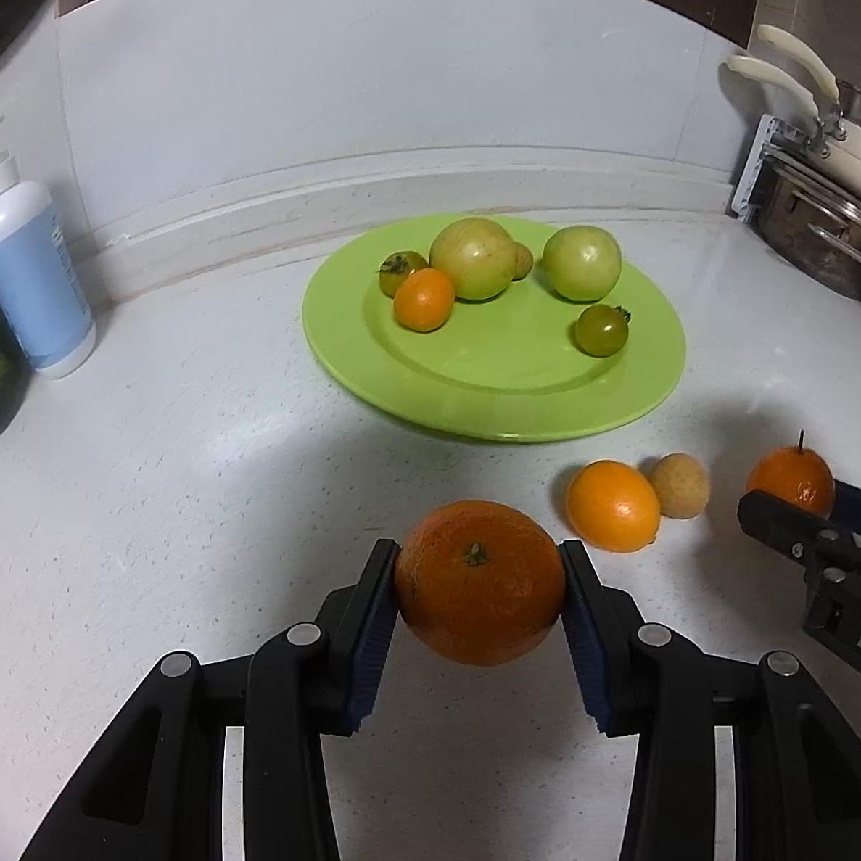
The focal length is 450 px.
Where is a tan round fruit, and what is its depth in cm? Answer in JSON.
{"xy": [678, 481], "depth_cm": 16.9}
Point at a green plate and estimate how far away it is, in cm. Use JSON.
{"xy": [501, 373], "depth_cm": 22.3}
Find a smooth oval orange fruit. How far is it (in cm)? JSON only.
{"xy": [610, 503], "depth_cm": 15.3}
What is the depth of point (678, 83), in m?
0.332
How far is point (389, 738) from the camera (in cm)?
11.8
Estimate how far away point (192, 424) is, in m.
0.190
